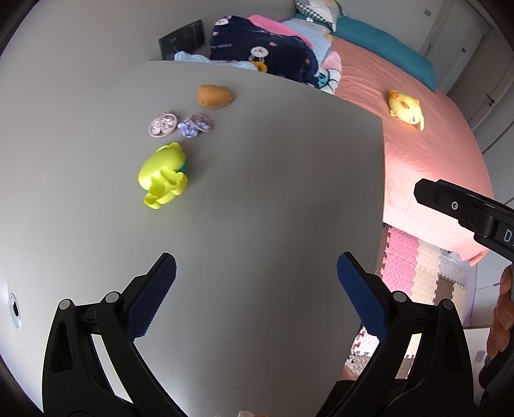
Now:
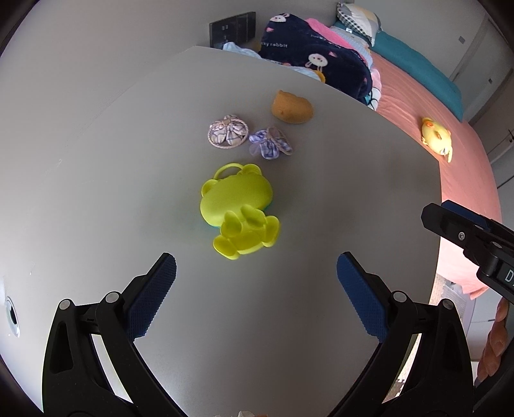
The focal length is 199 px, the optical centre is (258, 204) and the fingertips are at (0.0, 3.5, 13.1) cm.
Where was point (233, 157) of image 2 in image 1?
[165, 142]
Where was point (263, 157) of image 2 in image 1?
[185, 136]
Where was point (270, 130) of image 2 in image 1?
[192, 116]
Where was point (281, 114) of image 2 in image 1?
[203, 103]
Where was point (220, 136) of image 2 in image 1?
[157, 128]
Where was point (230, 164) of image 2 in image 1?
[161, 147]
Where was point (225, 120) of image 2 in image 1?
[160, 116]
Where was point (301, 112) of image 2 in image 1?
[217, 97]
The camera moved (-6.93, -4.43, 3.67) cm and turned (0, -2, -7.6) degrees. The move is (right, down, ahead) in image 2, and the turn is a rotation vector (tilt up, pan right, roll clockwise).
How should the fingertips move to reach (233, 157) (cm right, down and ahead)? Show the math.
Same point in image 1: (165, 142)
Lens distortion: too large to triangulate
Depth by eye ~ 18.0 cm
Right of the camera = (x - centre x) * depth / focal length = (233 - 258) * 18.0 / 199 = -2.3 cm
Down from the camera = (y - centre y) * depth / focal length = (157 - 204) * 18.0 / 199 = -4.3 cm
Offset = (right, down, depth) - fingertips = (-2.3, -4.3, 18.0) - (0.0, 3.5, 13.1) = (-2.3, -7.8, 4.9) cm
Between the fingers? no
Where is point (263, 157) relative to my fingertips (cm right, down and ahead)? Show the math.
Same point in image 1: (185, 136)
Lens distortion: too large to triangulate
Depth by eye ~ 17.7 cm
Right of the camera = (x - centre x) * depth / focal length = (263 - 258) * 17.7 / 199 = 0.4 cm
Down from the camera = (y - centre y) * depth / focal length = (157 - 204) * 17.7 / 199 = -4.2 cm
Offset = (right, down, depth) - fingertips = (0.4, -4.2, 17.7) - (0.0, 3.5, 13.1) = (0.4, -7.7, 4.6) cm
Between the fingers? no
